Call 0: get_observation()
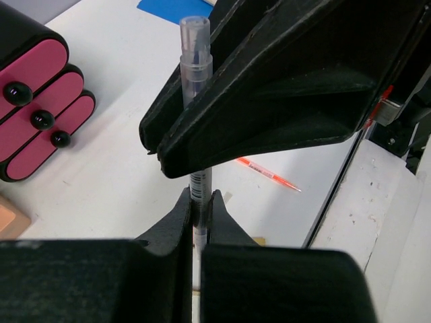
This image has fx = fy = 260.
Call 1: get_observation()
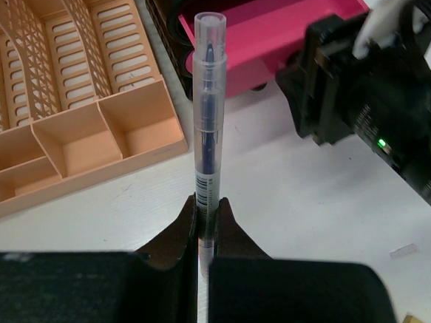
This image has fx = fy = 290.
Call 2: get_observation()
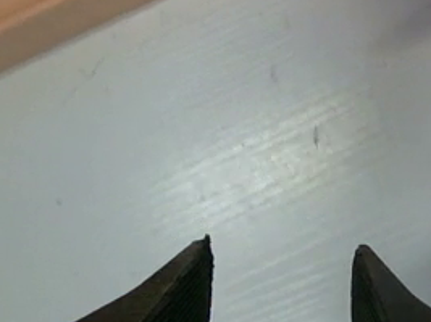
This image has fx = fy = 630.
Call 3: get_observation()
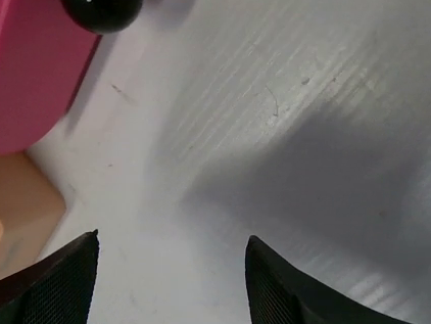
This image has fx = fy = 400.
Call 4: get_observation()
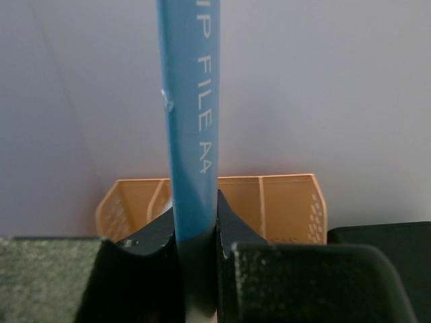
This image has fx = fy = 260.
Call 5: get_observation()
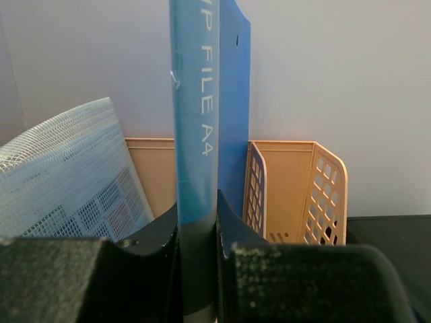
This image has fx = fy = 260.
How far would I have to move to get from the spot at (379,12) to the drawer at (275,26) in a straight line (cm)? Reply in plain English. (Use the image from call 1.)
My estimate is 16.9 cm.
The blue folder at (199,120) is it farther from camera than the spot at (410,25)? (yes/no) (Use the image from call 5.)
no
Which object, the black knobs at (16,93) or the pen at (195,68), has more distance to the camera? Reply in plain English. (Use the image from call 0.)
Looks like the black knobs.
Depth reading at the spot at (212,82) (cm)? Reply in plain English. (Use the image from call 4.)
Depth: 7.4 cm.
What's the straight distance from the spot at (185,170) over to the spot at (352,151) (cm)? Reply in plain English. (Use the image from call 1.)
About 23.4 cm.
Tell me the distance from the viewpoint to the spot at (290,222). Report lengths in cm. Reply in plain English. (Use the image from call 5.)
Depth: 36.9 cm.
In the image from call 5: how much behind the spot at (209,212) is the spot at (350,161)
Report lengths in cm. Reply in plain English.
Roughly 25.5 cm farther from the camera.
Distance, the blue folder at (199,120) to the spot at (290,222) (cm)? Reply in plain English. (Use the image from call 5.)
Around 32.7 cm.
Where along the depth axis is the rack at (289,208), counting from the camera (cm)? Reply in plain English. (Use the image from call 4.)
Roughly 44.5 cm.
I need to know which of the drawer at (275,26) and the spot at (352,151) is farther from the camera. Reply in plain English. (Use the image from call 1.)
Probably the spot at (352,151).
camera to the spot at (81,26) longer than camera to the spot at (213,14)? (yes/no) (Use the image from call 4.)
yes
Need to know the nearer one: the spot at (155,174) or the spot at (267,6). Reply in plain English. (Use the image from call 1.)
The spot at (267,6) is nearer.
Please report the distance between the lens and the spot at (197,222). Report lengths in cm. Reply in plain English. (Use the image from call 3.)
Maybe 18.0 cm.
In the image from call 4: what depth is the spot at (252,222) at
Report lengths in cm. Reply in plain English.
About 46.3 cm.
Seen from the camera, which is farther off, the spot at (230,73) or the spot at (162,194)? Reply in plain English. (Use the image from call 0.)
Probably the spot at (162,194).
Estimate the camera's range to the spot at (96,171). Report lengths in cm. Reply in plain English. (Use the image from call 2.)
Approximately 34.7 cm.
